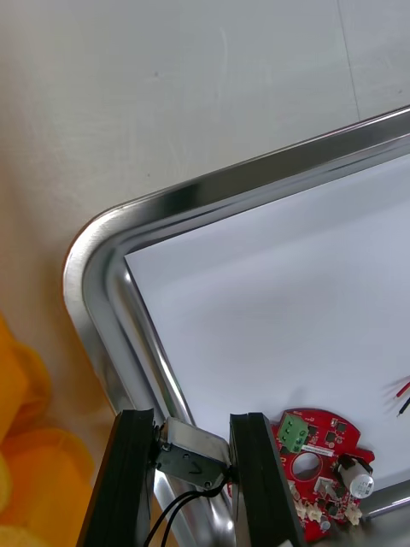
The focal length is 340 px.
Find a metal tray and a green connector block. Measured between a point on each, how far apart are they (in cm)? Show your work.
Metal tray: at (111, 320), depth ≈ 16.6 cm
Green connector block: at (292, 432), depth ≈ 19.5 cm
Offset across the image ≈ 12.1 cm
Depth offset = 19.5 − 16.6 = 2.9 cm
Total distance = √(offset across the image² + depth offset²) = √(12.1² + 2.9²) = 12.4 cm
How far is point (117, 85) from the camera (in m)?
0.156
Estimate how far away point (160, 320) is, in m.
0.183
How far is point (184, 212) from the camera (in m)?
0.142
